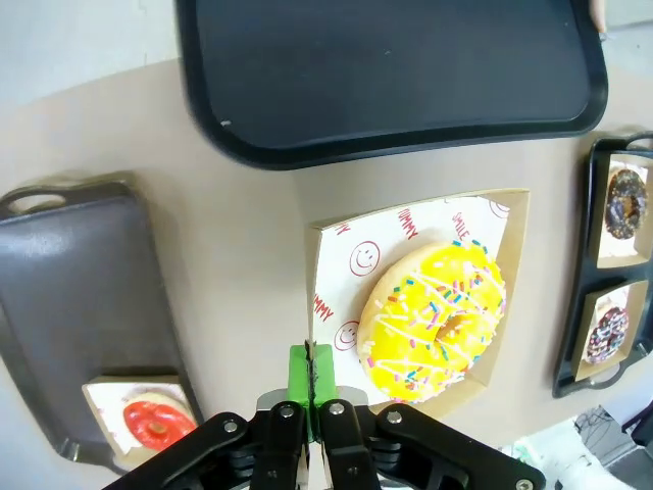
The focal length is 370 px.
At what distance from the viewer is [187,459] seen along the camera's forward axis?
0.257 ft

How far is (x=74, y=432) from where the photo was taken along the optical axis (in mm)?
408

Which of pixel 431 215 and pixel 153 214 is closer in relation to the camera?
pixel 431 215

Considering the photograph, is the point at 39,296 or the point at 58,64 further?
the point at 39,296

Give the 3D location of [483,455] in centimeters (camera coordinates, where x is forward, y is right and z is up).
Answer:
(7.6, 4.1, -5.0)

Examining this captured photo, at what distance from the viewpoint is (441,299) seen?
0.524 feet

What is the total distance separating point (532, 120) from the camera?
0.346 metres

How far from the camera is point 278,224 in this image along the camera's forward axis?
357 millimetres

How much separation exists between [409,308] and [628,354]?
1.875ft

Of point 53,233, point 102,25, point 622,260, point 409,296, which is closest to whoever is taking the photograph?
point 409,296

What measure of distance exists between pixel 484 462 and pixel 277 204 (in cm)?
30.5

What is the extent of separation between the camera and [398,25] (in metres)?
0.299

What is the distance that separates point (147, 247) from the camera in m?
0.345

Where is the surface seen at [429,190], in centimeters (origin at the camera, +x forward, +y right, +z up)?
(36.5, 11.2, 6.4)

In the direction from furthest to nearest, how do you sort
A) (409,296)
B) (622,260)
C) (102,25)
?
(622,260), (102,25), (409,296)

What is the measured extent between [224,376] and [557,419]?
57.0 cm

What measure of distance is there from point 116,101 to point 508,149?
409 mm

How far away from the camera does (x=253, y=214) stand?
13.84 inches

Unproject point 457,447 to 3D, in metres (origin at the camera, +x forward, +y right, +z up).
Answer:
(0.081, 0.035, -0.050)

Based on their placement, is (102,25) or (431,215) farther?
(102,25)

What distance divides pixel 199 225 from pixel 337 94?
18.1 cm

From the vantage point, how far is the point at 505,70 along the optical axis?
0.324 meters

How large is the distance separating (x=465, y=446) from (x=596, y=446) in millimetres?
3205
